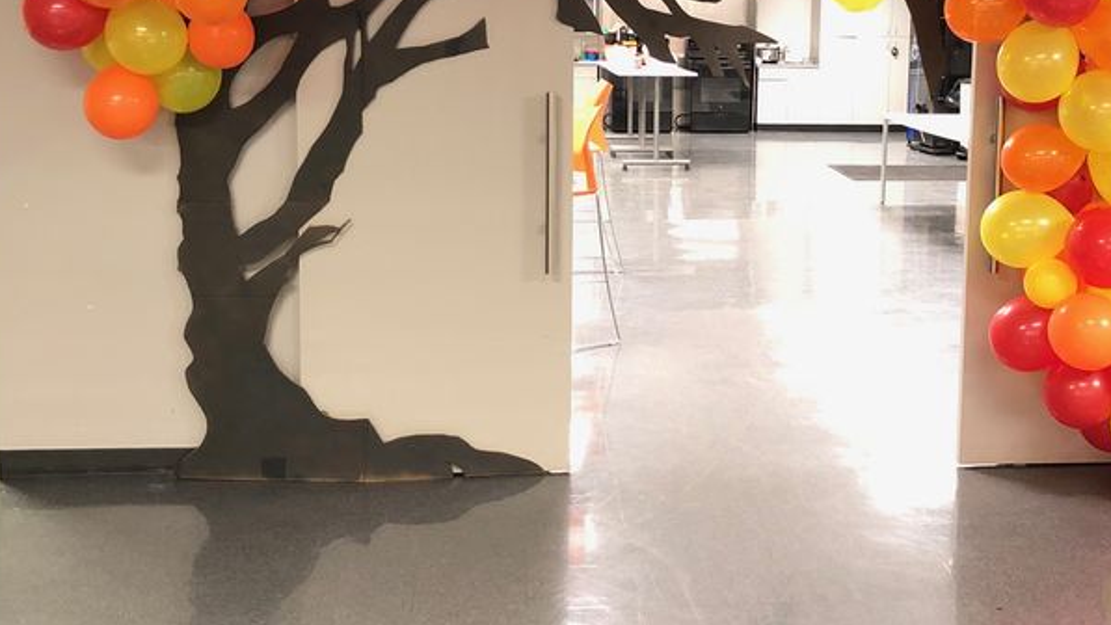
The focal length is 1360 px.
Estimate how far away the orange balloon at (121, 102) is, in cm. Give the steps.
Endpoints: (83, 103), (160, 104)
Actual size ≈ 21.9 cm
Apparent size = √((160 - 83)² + (104 - 103)²) = 77 px
Distance from the camera = focal length × actual size / apparent size = 1360 × 21.9 / 77 = 386.8 cm
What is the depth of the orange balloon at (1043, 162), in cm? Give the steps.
Endpoints: (1000, 157), (1085, 157)
Actual size ≈ 25.6 cm
Apparent size = 1085 - 1000 = 85 px
Distance from the camera = focal length × actual size / apparent size = 1360 × 25.6 / 85 = 409.6 cm
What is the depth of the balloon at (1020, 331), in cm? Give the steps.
Endpoints: (1021, 297), (1021, 373)
Actual size ≈ 23.2 cm
Apparent size = 373 - 297 = 76 px
Distance from the camera = focal length × actual size / apparent size = 1360 × 23.2 / 76 = 415.2 cm
